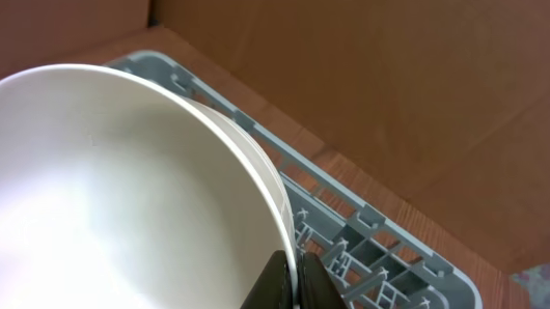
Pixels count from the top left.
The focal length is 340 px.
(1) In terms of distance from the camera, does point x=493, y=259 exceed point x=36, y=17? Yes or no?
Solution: yes
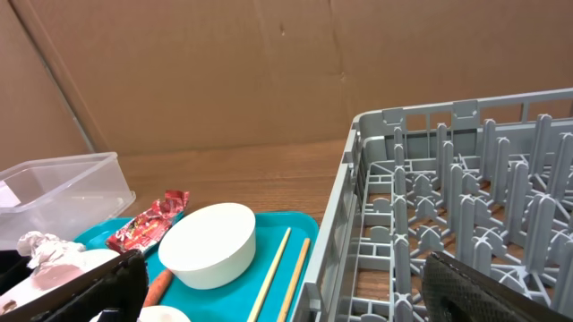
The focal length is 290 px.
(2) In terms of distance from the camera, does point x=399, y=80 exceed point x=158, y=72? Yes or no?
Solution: no
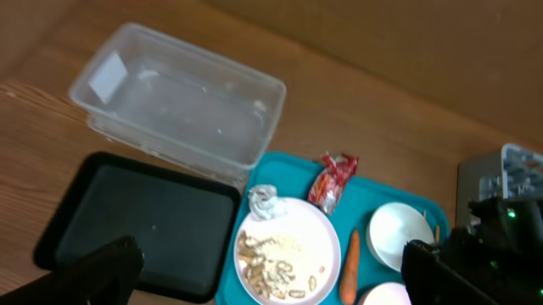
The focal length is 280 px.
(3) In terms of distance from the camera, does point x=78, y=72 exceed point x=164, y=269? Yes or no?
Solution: yes
